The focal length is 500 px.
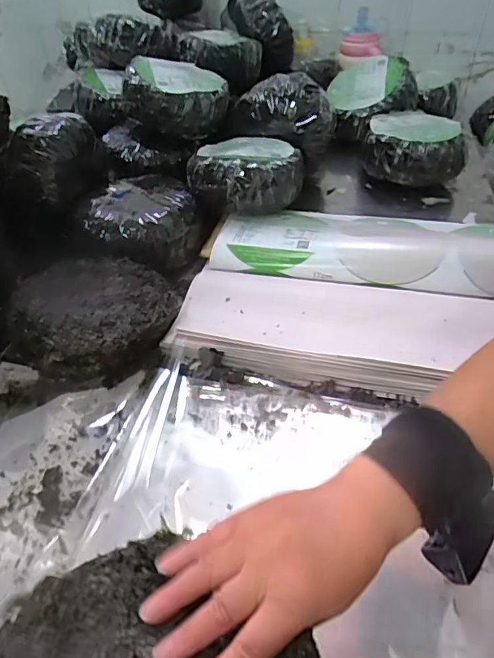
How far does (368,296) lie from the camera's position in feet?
2.301

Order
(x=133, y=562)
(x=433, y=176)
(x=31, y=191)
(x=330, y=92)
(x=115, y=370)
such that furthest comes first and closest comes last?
(x=330, y=92) → (x=433, y=176) → (x=31, y=191) → (x=115, y=370) → (x=133, y=562)

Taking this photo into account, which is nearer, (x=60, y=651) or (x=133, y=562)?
(x=60, y=651)

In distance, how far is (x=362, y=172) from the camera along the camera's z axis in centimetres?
98.7

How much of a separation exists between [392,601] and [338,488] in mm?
158

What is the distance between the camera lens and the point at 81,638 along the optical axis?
0.302 m

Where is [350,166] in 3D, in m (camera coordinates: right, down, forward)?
(0.219, -0.344, 1.048)

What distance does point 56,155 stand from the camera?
74.5 centimetres

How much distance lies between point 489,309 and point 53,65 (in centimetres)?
170.0

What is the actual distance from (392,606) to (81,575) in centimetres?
25.6

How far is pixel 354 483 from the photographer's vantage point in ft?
1.115

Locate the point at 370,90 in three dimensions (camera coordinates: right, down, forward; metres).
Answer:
(0.264, -0.511, 1.053)

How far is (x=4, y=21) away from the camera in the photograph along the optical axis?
1633 millimetres

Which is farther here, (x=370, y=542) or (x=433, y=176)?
(x=433, y=176)

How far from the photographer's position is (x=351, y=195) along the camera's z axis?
96.9cm

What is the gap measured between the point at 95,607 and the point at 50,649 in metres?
0.031

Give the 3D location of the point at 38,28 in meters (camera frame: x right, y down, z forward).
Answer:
(-0.719, -1.036, 1.647)

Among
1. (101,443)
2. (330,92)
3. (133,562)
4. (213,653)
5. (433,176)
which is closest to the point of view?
(213,653)

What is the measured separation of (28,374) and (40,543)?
0.219 metres

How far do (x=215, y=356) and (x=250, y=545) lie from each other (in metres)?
0.330

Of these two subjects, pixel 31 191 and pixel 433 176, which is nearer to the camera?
pixel 31 191

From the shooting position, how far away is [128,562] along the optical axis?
334 millimetres

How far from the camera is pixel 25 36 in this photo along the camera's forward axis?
1.681 meters
